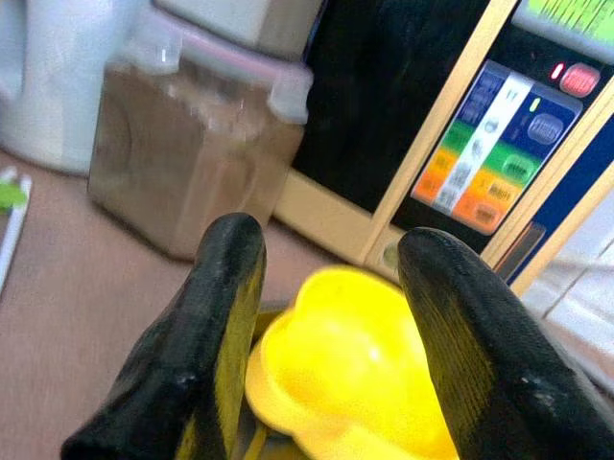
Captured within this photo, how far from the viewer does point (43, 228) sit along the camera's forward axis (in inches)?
9.91

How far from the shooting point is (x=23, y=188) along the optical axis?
0.882 feet

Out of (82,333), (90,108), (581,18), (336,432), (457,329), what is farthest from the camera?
(90,108)

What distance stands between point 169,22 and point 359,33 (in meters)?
0.132

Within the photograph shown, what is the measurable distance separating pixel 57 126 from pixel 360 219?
0.787 ft

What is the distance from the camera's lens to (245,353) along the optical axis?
0.074 metres

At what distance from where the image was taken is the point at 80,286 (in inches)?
8.86

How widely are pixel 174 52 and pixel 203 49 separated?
1.7 cm

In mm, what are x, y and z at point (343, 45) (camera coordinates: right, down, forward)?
(26, -136, 286)

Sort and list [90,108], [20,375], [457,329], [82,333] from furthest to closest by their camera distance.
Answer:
[90,108], [82,333], [20,375], [457,329]

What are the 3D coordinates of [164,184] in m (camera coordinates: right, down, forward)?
(-0.092, -0.028, 0.245)

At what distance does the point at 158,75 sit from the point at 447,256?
0.207 m

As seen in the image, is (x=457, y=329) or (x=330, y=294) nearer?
(x=457, y=329)

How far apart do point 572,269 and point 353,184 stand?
298 mm

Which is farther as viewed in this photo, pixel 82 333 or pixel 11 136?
pixel 11 136

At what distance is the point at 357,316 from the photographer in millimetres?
219

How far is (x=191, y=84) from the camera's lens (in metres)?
0.225

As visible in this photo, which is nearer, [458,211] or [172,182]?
[172,182]

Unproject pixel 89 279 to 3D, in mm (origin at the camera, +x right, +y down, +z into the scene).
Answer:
(-132, 31, 232)

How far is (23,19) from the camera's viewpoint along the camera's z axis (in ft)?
0.857

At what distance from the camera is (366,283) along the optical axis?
22.0 cm

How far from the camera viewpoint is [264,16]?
0.228 meters
